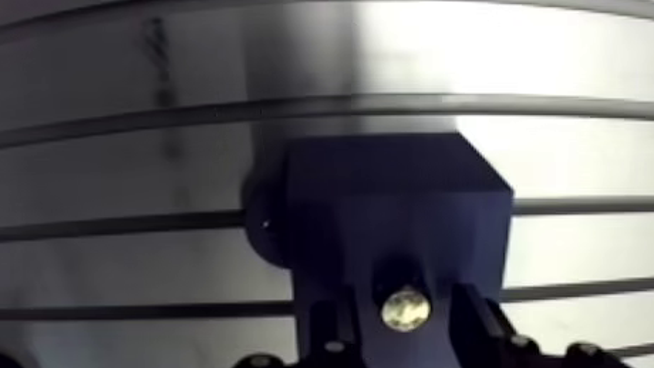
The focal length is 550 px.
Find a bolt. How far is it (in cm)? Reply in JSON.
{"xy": [405, 310], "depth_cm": 17.9}
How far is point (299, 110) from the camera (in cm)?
23.0
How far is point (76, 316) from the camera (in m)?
0.279
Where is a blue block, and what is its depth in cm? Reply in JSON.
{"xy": [391, 208], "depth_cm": 17.0}
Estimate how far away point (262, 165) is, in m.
0.237
